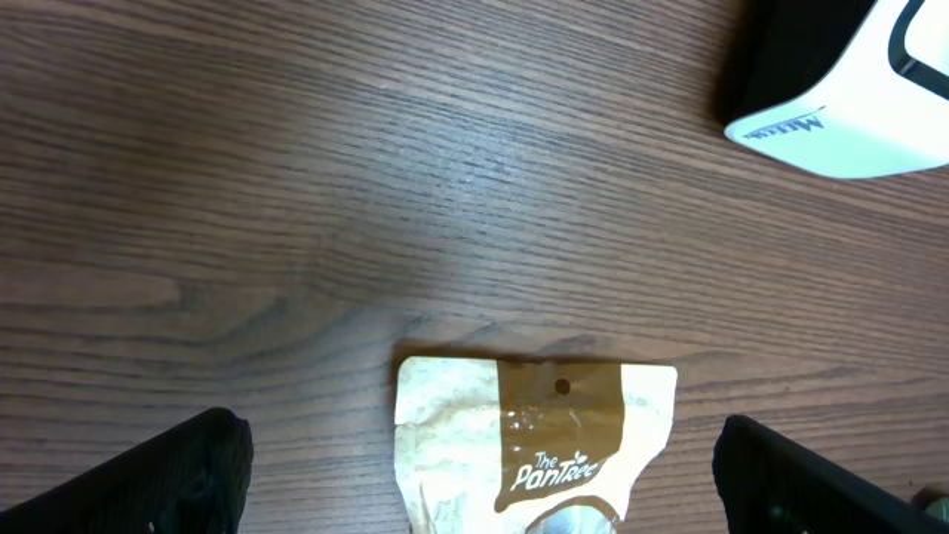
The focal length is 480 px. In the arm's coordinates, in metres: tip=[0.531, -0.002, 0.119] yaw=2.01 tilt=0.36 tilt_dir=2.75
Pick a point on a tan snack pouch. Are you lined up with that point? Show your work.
Tan snack pouch: at (531, 438)
Where the gripper would land: (398, 286)
Offset right in the picture ~ 0.051 m
Offset up in the picture ~ -0.061 m
Picture right, in the arm's axes = (cos(yaw), sin(yaw)) = (cos(2.01), sin(2.01)) = (-0.425, 0.905)
Picture up, in the arm's axes = (-sin(yaw), cos(yaw)) = (-0.905, -0.425)
Move = offset right * picture right + offset up * picture up = 0.051 * (-0.425, 0.905) + (-0.061) * (-0.905, -0.425) = (0.034, 0.072) m
Target = tip + move = (0.531, -0.002) + (0.034, 0.072) = (0.565, 0.070) m
Length of the move = sqrt(0.034**2 + 0.072**2) = 0.080 m
Lined up (within 0.02 m)? 0.080 >= 0.02, so no
